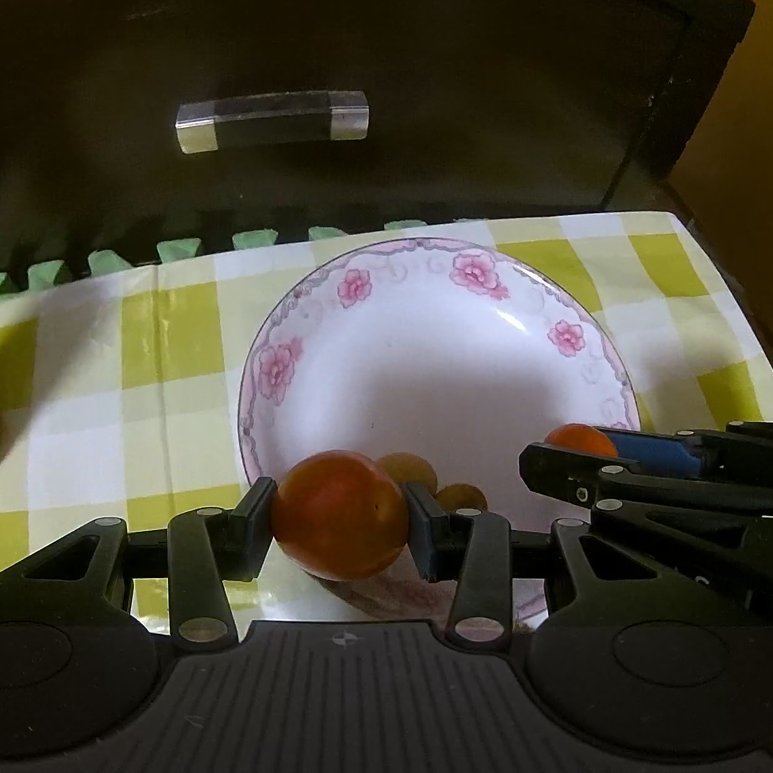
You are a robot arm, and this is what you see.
The physical width of the large orange-red fruit located at 339,515 comes out to 4cm.
Looking at the large orange-red fruit located at 339,515 and the red tomato located at 572,436, the one further back is the red tomato.
